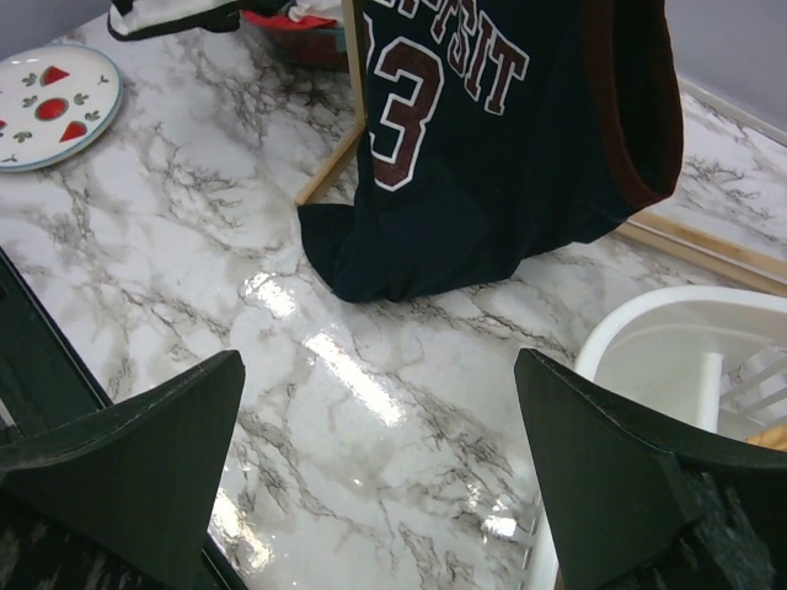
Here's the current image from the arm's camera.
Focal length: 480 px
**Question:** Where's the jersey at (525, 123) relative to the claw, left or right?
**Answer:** right

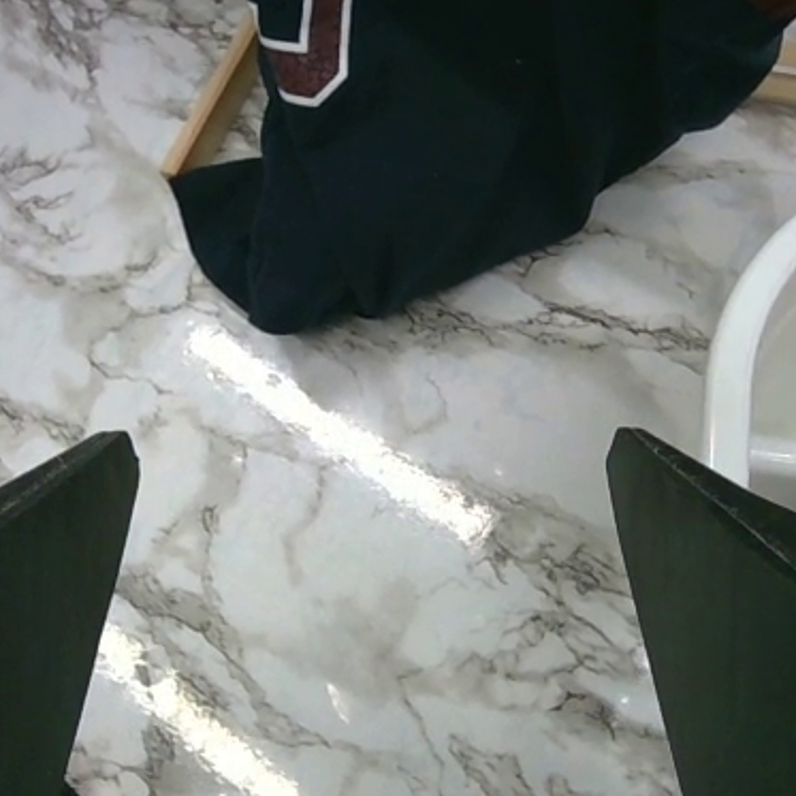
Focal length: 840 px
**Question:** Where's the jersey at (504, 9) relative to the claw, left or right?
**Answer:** right

